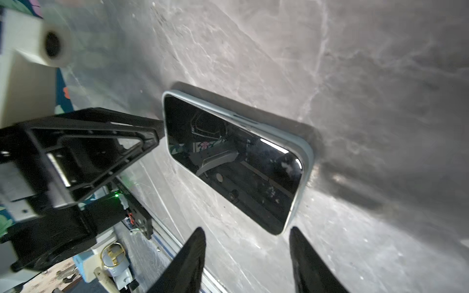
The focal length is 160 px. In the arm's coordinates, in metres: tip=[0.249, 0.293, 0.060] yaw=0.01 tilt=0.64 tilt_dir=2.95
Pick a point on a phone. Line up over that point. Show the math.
Phone: at (254, 162)
Going straight down, the gripper lands at: (242, 236)
Offset right in the picture ≈ -0.016 m, after correcting for the viewing angle (in raw pixels, the point is right of the landing spot)
Offset up in the picture ≈ 0.024 m
Picture right, in the arm's axes = (cos(yaw), sin(yaw)) = (cos(0.01), sin(0.01)) = (1.000, 0.010)
Picture up, in the arm's axes = (-sin(yaw), cos(yaw)) = (-0.010, 1.000)
Move = offset right × picture right + offset up × picture up = -0.016 × (1.000, 0.010) + 0.024 × (-0.010, 1.000) = (-0.016, 0.024) m
Goal = tip + move = (0.249, 0.293) + (-0.016, 0.024) = (0.233, 0.317) m
Distance to move = √((-0.016)² + 0.024²) = 0.029 m
Lined up before the move (within 0.02 m)? 0.029 ≥ 0.02, so no
